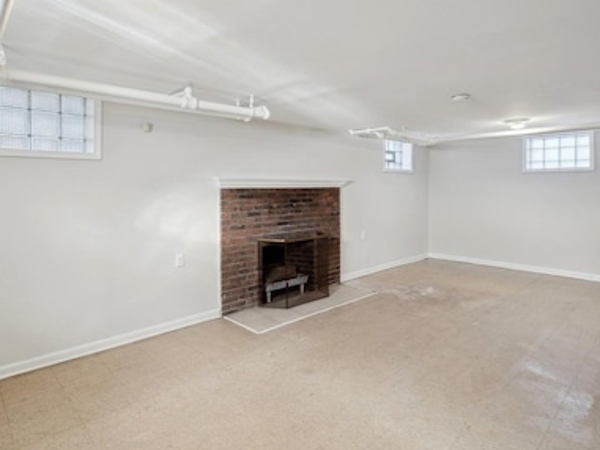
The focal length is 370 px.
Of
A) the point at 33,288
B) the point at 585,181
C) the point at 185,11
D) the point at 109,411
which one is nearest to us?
the point at 185,11

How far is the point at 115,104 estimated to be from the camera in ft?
10.6

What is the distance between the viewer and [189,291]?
3939 millimetres

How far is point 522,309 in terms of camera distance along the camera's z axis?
14.4ft

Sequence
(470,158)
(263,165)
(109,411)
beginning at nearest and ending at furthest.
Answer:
(109,411), (263,165), (470,158)

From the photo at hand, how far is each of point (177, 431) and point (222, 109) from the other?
92.8 inches

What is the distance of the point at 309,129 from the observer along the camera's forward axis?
496 centimetres

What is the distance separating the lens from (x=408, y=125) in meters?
4.81

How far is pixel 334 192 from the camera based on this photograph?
17.7ft

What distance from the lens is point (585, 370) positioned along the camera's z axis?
118 inches

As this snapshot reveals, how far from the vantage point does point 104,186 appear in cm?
327

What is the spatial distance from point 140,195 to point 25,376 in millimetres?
1630

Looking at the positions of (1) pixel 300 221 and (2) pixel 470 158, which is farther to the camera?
(2) pixel 470 158

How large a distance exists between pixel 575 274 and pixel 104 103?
671cm

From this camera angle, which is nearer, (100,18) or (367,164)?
(100,18)

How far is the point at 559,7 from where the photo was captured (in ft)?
5.39

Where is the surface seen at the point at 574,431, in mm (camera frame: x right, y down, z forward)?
(1626, 1210, 2274)

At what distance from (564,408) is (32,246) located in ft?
13.1

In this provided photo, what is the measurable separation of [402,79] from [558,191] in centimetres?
448

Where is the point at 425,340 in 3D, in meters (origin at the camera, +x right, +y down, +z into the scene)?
(1.17, 1.05, 3.52)

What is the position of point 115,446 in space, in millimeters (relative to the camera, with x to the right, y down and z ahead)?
(-1019, 1209, 2186)

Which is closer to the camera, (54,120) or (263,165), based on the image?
(54,120)

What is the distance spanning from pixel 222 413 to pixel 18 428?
1195 mm
